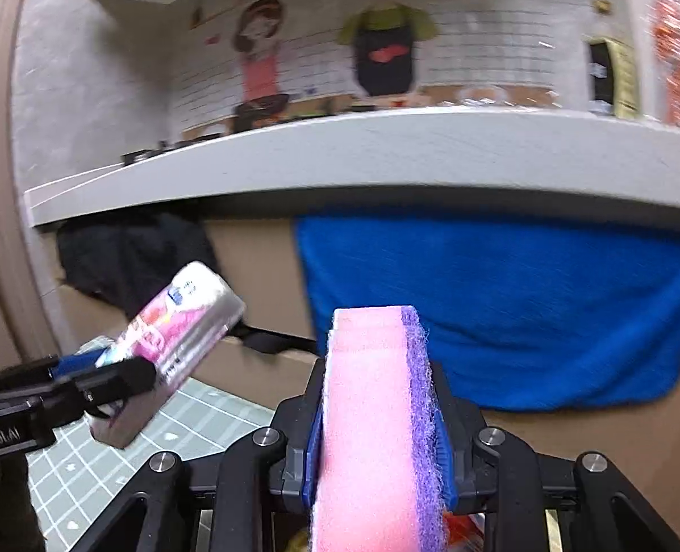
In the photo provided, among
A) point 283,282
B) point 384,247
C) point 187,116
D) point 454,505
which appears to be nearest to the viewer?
point 454,505

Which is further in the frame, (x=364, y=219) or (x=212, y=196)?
(x=212, y=196)

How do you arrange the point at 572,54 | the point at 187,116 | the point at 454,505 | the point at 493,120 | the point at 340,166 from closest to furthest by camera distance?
the point at 454,505 → the point at 493,120 → the point at 340,166 → the point at 572,54 → the point at 187,116

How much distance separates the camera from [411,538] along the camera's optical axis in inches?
2.49

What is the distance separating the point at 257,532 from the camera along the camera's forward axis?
5.2cm

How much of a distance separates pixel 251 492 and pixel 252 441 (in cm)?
1.7

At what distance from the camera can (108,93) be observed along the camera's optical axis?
0.856 meters

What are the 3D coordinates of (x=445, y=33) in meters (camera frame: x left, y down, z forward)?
(-0.230, -0.569, 0.645)

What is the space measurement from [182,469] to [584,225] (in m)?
0.262

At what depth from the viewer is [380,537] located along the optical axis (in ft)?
0.209

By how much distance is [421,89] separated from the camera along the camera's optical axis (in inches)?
28.66

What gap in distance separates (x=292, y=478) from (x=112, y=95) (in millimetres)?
1286

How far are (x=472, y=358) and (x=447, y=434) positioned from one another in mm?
214

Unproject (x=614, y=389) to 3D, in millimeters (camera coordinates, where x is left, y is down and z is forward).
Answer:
(-234, 100, 221)

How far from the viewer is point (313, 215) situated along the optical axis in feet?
0.987

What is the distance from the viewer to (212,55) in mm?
940

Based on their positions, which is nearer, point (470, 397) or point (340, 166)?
point (340, 166)

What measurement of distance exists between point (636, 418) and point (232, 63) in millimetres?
1242

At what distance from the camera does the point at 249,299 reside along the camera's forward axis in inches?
15.10

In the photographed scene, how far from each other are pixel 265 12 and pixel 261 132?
874 mm

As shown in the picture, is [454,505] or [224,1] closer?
[454,505]

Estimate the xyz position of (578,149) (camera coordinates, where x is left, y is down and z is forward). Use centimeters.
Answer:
(-14.9, -8.2, 17.3)

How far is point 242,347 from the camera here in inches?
16.68
